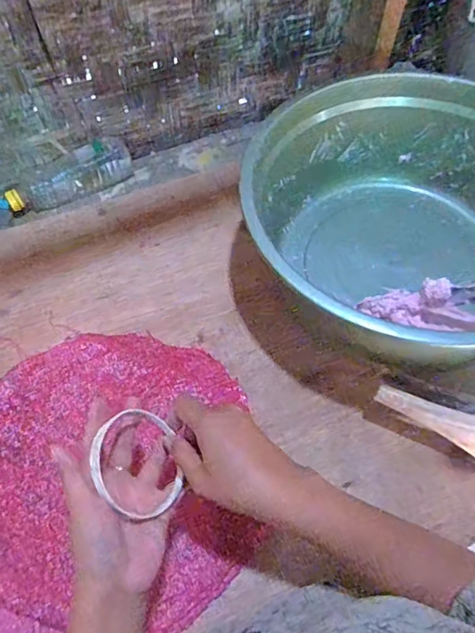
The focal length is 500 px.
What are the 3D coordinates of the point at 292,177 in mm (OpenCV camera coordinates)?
(78, -199, 722)

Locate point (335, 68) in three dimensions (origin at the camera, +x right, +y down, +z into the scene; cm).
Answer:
(18.8, -47.4, 95.9)

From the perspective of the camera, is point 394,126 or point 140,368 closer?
point 140,368

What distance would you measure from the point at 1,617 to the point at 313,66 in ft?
3.214

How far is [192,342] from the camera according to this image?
66.2 cm

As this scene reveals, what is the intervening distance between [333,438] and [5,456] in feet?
1.258

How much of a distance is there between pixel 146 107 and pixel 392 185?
0.456 meters

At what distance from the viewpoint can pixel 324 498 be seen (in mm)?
418

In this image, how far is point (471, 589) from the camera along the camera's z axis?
0.399 meters

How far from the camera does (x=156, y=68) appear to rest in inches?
33.75

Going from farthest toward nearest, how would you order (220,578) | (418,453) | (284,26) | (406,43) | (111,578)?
(406,43) → (284,26) → (418,453) → (220,578) → (111,578)

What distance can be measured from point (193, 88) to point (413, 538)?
810mm

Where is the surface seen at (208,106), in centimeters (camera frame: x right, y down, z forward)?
(-5.4, -40.0, 95.6)

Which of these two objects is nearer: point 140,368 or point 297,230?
point 140,368

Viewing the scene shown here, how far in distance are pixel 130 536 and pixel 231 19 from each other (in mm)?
805

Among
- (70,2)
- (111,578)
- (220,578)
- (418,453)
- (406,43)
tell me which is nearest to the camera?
(111,578)

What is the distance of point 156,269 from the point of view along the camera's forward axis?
72.9cm

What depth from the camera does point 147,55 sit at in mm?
835

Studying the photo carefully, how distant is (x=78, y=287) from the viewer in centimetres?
70.5

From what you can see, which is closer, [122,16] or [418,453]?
[418,453]

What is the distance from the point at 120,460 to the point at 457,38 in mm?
821

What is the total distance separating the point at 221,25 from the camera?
2.763 feet

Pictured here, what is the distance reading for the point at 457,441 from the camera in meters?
0.561
